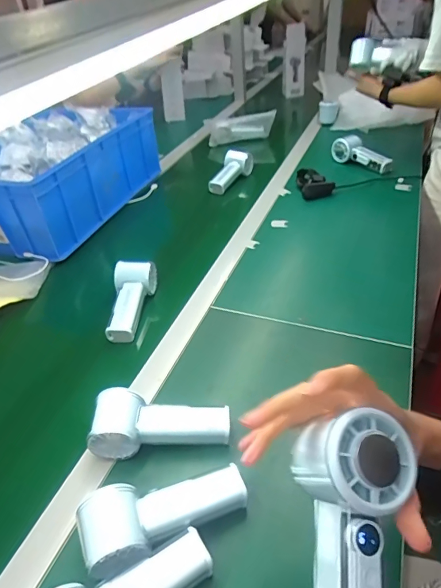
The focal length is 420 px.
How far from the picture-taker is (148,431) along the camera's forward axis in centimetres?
45.5

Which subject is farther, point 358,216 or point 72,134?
point 72,134

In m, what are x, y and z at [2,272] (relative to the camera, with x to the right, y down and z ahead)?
(-0.422, -0.042, 0.815)

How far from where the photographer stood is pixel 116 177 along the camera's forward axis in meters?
0.972

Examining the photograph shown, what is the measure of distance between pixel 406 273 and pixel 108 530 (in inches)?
35.10

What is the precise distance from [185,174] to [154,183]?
472mm

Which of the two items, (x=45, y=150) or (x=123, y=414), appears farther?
(x=45, y=150)

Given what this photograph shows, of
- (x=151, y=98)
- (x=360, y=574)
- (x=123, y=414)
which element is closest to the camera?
(x=360, y=574)

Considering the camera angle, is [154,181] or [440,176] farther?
[154,181]

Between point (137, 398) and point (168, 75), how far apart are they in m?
1.349

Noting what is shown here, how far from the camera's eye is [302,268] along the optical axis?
1045mm

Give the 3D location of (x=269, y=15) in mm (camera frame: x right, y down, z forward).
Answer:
(206, -1160, 1740)

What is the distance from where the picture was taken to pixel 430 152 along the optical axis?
3.405 ft

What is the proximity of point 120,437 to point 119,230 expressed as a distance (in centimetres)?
67.2

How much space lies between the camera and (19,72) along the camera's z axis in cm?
173.3

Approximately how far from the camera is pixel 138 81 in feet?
5.033

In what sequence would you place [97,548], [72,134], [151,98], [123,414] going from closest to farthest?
1. [97,548]
2. [123,414]
3. [72,134]
4. [151,98]

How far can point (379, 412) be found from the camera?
25.1 cm

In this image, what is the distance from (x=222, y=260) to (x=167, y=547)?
0.782 m

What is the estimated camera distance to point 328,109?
51.87 inches

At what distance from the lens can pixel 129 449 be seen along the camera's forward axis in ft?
1.502

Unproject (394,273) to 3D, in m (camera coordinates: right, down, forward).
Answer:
(0.425, -0.049, 1.020)

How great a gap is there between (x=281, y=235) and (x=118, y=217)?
39.6cm
